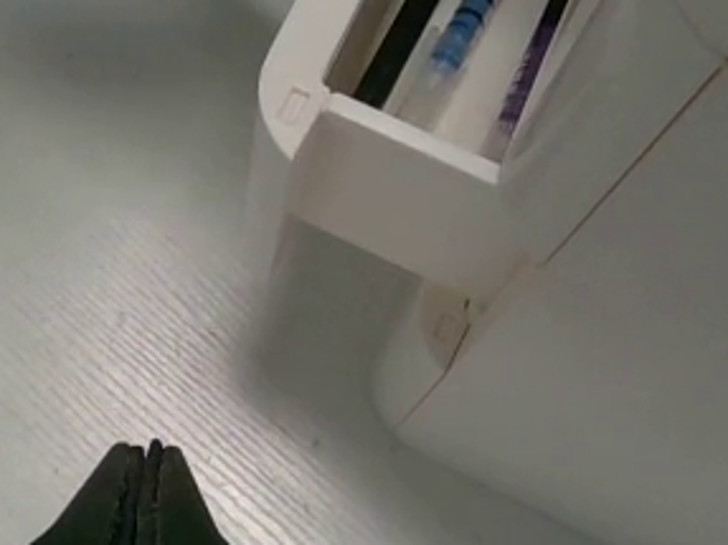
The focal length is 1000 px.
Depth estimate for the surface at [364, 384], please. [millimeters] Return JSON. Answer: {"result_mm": 360}
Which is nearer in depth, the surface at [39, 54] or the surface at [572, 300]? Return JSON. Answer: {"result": "surface at [572, 300]"}
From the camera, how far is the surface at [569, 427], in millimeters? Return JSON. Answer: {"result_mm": 276}
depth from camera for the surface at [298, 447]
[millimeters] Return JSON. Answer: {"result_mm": 348}
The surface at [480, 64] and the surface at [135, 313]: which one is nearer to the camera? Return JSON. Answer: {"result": "surface at [480, 64]"}
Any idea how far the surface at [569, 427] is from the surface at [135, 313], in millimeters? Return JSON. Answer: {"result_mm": 161}
